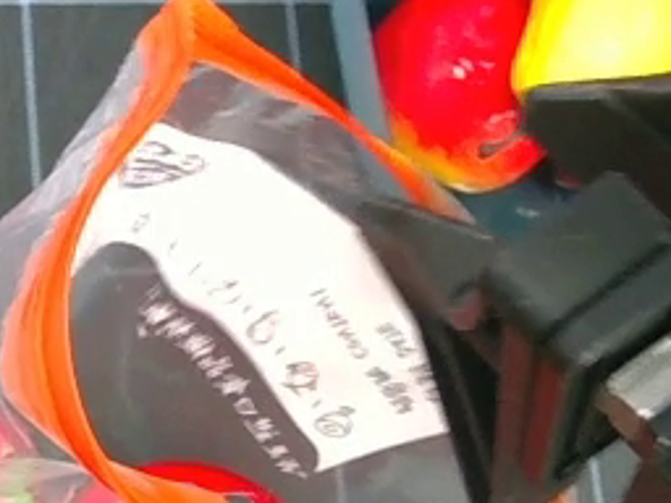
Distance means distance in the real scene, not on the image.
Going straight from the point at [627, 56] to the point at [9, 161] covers 21 centimetres.
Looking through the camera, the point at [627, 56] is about 32 centimetres away.
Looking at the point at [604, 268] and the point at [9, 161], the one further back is the point at [9, 161].
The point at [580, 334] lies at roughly 13 centimetres from the camera.
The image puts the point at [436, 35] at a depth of 36 centimetres.
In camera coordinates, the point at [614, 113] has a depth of 22 centimetres.
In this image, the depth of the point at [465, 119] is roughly 36 centimetres.
